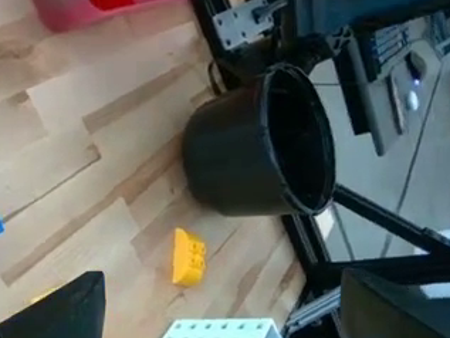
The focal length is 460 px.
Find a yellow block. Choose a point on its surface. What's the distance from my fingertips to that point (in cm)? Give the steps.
Where the fingertips would meet: pixel (228, 287), depth ≈ 11.0 cm
Yellow block: pixel (189, 253), depth ≈ 51.8 cm
Ahead = object depth - fingertip depth = 51.8 - 11.0 = 40.8 cm
Right of the fingertips ≈ -0.6 cm
Down from the fingertips ≈ 3.3 cm
Total distance = √(ahead² + right² + down²) = √(40.8² + (-0.6)² + 3.3²) = 40.9 cm
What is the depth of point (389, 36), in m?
1.093
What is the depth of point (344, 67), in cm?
99.9
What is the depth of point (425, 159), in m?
4.496
